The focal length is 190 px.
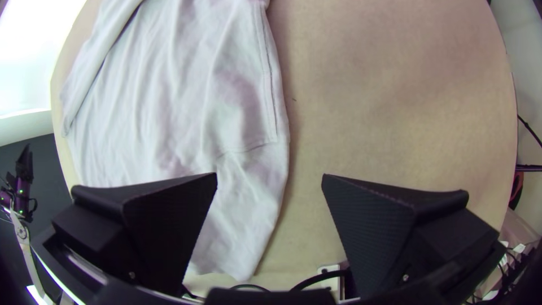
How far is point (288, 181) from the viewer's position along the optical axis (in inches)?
6.65

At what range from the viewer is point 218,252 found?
208mm

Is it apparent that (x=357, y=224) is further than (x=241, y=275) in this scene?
No

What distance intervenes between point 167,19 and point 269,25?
12.6cm

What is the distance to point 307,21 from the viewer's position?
143mm

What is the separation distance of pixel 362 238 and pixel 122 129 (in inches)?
11.77

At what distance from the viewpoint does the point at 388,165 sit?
0.471 feet

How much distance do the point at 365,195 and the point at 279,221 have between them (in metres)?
0.13

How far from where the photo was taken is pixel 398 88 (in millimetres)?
132

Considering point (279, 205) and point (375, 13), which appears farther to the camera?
point (279, 205)

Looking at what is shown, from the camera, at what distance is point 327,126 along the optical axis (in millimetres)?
153

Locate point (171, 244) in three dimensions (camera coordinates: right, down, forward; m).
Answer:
(-0.041, 0.048, 0.062)

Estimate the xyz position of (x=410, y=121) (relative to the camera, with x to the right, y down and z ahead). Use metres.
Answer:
(0.119, -0.007, 0.133)

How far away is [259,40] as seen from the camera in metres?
0.16

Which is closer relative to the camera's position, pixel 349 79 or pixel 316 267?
pixel 349 79

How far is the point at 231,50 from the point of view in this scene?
16.3cm

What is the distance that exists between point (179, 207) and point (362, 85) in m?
0.15
